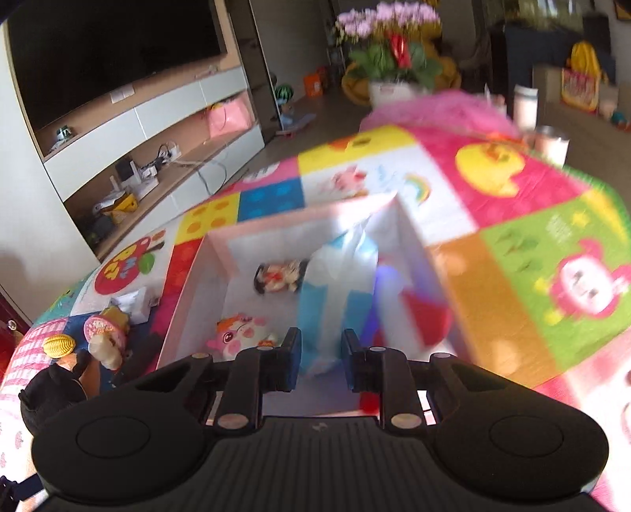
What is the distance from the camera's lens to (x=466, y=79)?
2.572 meters

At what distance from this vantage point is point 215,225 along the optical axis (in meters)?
0.397

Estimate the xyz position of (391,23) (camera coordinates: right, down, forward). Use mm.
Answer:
(241, -816, 724)

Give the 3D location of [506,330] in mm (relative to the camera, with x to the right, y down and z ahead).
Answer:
(166, 58, 220)

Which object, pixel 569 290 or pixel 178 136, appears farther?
pixel 178 136

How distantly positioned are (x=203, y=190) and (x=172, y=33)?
1.085 m

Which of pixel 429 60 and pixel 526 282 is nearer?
pixel 526 282

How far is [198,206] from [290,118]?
8.460 ft

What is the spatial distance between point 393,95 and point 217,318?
972 mm

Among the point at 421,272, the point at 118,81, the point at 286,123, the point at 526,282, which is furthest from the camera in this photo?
the point at 286,123

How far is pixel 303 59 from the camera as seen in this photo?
11.149 ft

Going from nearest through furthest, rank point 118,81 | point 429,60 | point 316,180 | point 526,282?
point 526,282
point 316,180
point 429,60
point 118,81

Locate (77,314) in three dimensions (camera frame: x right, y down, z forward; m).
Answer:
(-0.363, 0.074, 0.327)

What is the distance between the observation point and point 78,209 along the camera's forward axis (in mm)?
1072

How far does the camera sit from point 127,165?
136.7 cm

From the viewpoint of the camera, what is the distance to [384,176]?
395 millimetres

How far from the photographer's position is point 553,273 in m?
0.243

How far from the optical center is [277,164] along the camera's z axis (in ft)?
1.598

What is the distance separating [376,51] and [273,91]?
1739 mm

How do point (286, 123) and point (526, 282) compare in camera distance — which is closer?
point (526, 282)

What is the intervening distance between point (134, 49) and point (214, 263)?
5.401 feet

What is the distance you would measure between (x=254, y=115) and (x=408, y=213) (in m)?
2.221

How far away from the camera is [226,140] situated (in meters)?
1.826
